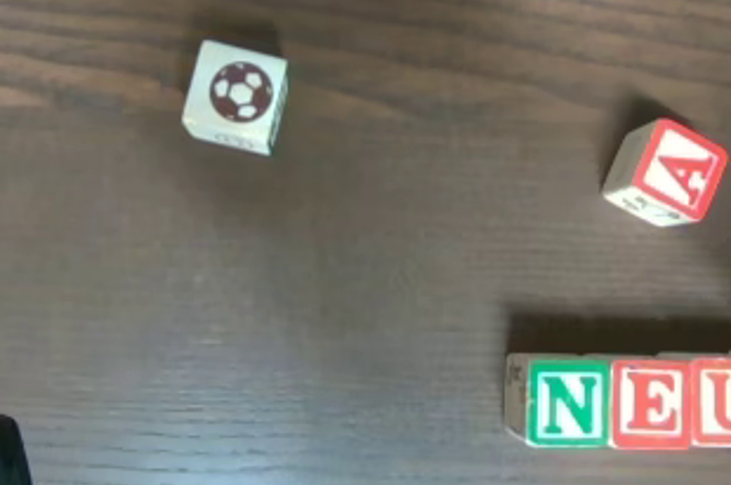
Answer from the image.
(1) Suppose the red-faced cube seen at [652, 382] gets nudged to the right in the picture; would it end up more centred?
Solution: No
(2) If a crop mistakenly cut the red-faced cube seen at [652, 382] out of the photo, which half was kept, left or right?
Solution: Left
